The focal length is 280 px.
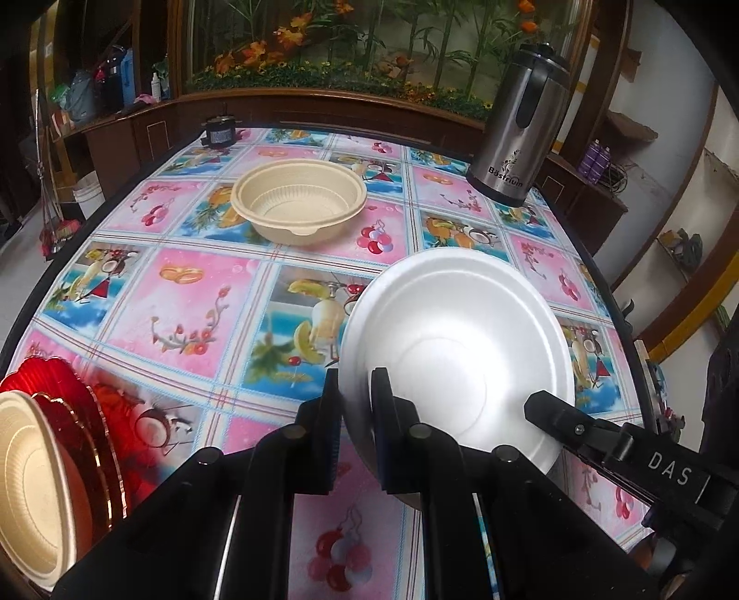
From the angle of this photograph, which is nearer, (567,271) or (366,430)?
(366,430)

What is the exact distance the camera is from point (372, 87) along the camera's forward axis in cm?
96.9

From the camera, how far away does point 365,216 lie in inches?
13.42

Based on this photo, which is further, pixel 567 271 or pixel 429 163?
pixel 429 163

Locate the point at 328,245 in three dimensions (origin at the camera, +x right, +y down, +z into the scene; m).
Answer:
(-0.028, -0.060, 0.296)

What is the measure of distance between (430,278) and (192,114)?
147.2 cm

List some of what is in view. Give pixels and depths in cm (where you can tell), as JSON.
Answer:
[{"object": "beige dish", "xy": [37, 485]}, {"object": "red plate", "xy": [87, 416]}, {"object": "steel flask", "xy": [521, 134], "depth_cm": 34.8}, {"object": "beige bowl", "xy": [299, 206], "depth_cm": 33.5}, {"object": "worktop", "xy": [194, 296], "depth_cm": 23.4}]

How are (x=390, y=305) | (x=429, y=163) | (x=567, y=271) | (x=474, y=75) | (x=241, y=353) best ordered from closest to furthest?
1. (x=390, y=305)
2. (x=241, y=353)
3. (x=567, y=271)
4. (x=429, y=163)
5. (x=474, y=75)

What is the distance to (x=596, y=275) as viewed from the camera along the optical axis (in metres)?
0.362

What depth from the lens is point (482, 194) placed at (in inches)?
17.72

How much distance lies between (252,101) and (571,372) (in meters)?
1.381

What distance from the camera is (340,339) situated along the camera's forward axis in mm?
229

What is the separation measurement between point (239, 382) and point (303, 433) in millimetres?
136

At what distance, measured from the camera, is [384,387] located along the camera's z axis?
10.3 cm

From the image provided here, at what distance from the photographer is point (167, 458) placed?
145mm

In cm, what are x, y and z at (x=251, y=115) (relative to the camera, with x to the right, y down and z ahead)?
(-47.0, -84.8, 102.2)

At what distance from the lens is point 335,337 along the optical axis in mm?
230

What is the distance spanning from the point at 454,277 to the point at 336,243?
0.572 feet
